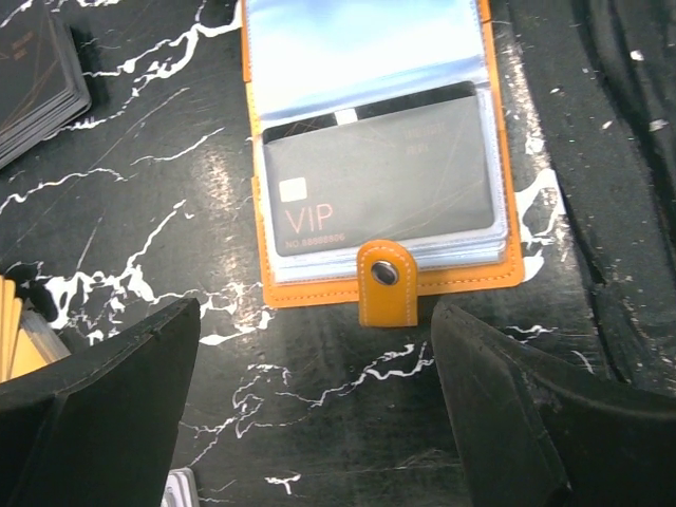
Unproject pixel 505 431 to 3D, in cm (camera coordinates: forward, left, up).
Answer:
(9.2, -3.3, -3.6)

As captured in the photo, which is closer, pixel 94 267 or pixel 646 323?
pixel 646 323

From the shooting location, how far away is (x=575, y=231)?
0.172 m

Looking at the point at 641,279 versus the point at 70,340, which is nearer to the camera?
the point at 641,279

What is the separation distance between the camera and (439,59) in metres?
0.176

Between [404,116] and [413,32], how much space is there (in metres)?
0.037

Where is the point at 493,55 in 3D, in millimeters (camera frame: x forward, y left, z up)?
(178, -60, 76)

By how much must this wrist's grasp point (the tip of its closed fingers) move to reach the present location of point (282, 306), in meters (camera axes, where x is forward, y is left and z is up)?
(0.048, 0.016, -0.004)

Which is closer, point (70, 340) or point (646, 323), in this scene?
point (646, 323)

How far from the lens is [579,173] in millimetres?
174

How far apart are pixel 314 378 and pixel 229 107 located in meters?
0.130

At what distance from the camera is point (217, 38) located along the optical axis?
21.6cm

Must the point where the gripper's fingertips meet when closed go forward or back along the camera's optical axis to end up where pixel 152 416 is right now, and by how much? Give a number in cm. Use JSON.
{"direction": "back", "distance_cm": 4.3}

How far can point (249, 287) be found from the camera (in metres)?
0.204

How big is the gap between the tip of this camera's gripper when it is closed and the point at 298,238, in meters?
0.045

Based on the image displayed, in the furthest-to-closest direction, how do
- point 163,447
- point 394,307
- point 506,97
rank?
1. point 506,97
2. point 394,307
3. point 163,447

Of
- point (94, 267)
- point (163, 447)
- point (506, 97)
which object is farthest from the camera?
point (94, 267)

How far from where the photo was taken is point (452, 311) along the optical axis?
13.3cm

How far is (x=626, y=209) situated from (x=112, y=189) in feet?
0.753

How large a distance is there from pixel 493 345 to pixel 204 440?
155mm

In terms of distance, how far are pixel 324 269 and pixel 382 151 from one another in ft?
0.168

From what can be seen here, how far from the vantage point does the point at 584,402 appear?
69 millimetres

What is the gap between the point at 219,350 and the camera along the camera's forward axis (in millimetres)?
207

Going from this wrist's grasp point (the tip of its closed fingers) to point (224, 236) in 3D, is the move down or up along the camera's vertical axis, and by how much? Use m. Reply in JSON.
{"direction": "up", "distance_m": 0.027}

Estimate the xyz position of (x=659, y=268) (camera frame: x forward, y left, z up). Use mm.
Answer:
(165, -114, -5)

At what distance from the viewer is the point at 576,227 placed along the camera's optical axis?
6.79 inches

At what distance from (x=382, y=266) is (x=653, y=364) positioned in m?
0.104
